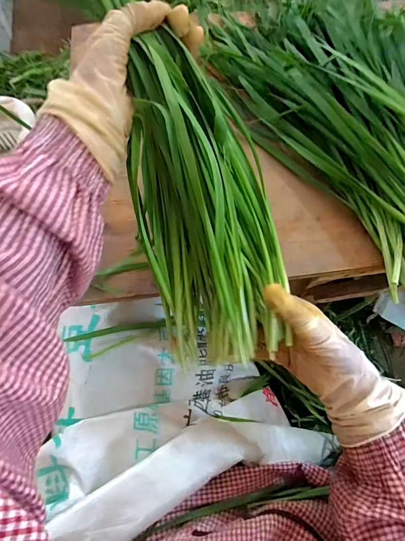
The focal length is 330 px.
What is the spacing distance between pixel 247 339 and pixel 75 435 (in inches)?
9.19

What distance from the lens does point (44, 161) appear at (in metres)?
0.218

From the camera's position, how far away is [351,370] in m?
0.262

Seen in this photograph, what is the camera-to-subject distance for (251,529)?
0.296m

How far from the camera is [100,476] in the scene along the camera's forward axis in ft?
1.123

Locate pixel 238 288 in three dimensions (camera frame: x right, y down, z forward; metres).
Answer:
(0.028, 0.014, 0.265)

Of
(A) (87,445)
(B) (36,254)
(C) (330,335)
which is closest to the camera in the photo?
(B) (36,254)

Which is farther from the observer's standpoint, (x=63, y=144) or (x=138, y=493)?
(x=138, y=493)

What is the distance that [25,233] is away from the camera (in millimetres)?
208

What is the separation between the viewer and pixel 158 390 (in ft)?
1.362

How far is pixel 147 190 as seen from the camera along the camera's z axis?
28.9 cm

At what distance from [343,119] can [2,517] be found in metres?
0.433

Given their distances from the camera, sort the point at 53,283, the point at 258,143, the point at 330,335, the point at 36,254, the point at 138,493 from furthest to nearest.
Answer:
1. the point at 258,143
2. the point at 138,493
3. the point at 330,335
4. the point at 53,283
5. the point at 36,254

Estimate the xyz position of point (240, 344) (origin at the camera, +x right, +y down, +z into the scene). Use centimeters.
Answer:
(3.1, 5.9, 26.8)

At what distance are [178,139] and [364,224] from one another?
0.233m

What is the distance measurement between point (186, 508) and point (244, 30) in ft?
2.027

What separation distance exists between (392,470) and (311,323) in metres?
0.121

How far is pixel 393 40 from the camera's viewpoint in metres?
0.393

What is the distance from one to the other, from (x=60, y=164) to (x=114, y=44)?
102mm

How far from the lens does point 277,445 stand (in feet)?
1.324

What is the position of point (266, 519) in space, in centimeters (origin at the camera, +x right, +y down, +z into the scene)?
(5.9, 22.7, 30.4)

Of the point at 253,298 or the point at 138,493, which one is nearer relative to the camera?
the point at 253,298

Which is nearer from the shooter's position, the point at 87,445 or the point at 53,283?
the point at 53,283
